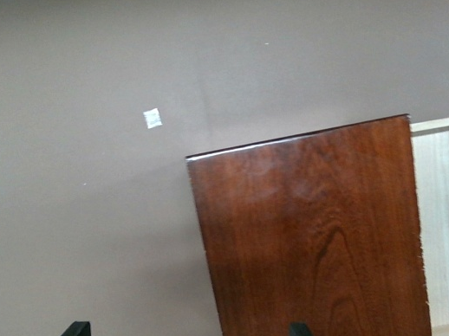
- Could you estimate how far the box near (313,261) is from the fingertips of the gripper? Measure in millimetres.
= 265
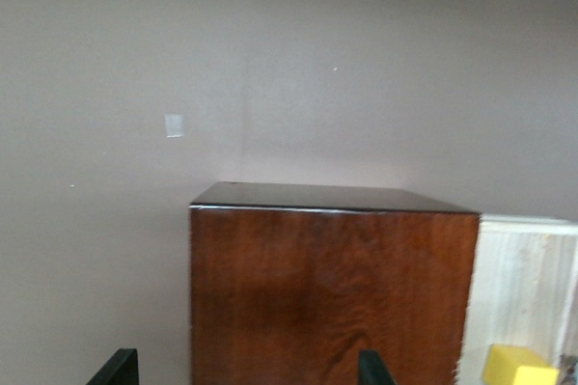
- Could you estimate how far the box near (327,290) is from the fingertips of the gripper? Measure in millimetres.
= 178
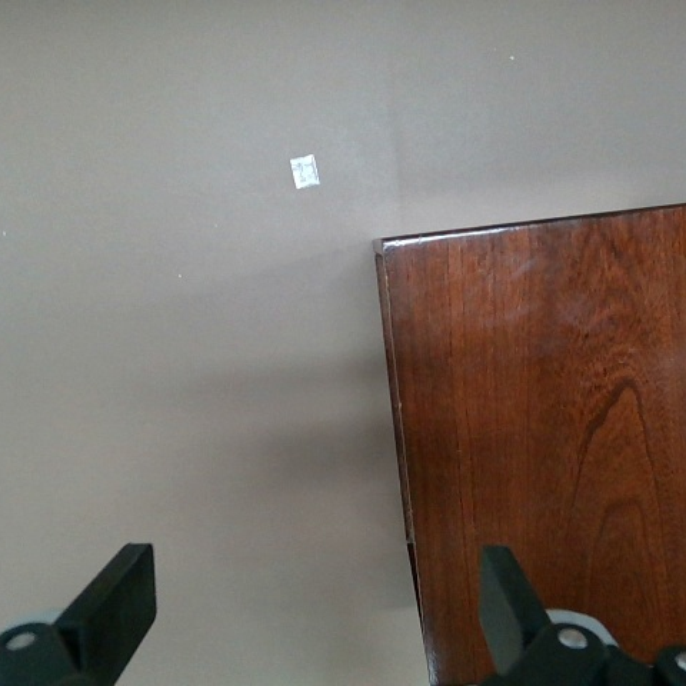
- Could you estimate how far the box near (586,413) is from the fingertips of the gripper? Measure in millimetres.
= 276
